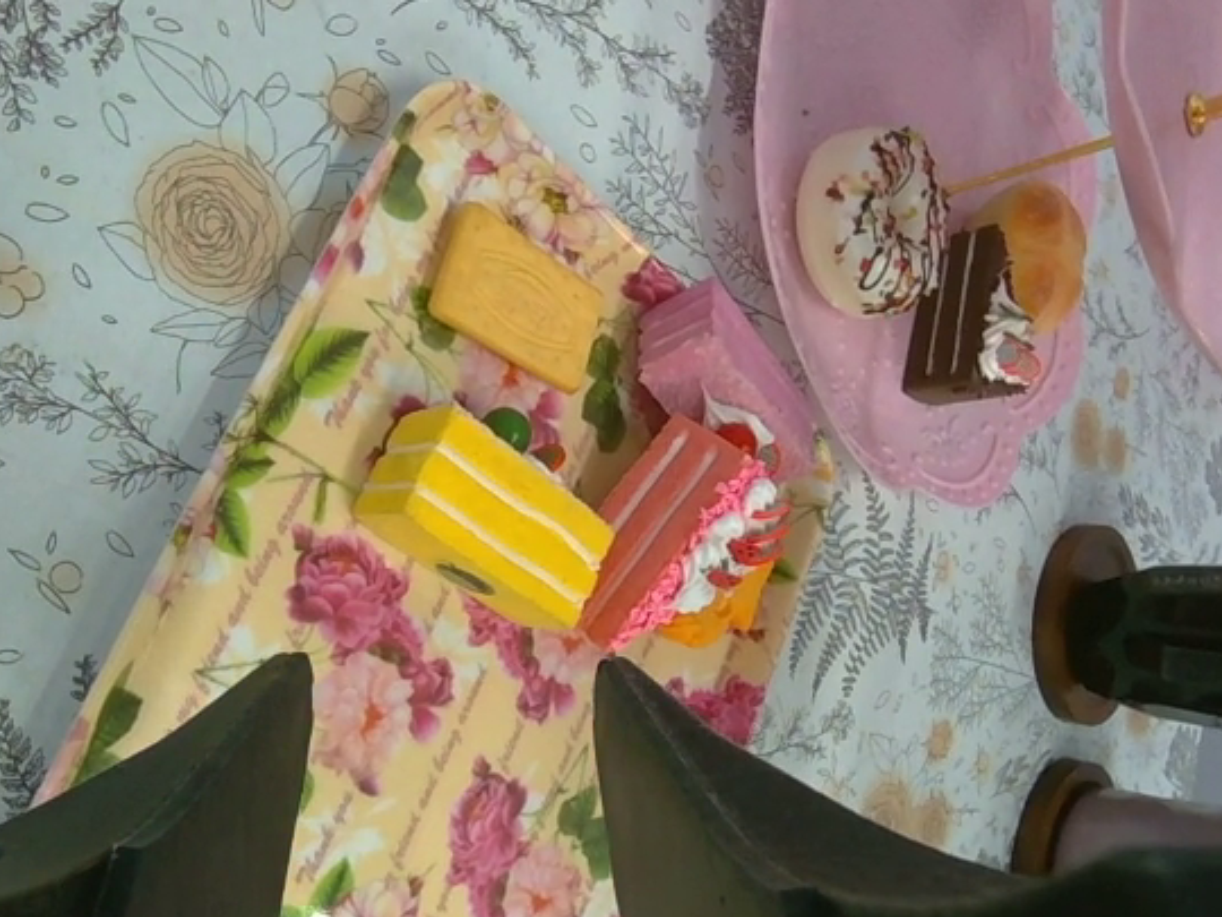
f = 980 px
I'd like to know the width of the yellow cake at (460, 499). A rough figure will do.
4 centimetres
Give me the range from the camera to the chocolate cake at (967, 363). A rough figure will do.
39 centimetres
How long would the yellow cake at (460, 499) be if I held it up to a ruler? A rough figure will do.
7 centimetres
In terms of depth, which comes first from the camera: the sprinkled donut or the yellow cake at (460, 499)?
The yellow cake
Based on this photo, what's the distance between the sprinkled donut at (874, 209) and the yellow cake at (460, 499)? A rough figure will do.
20 centimetres
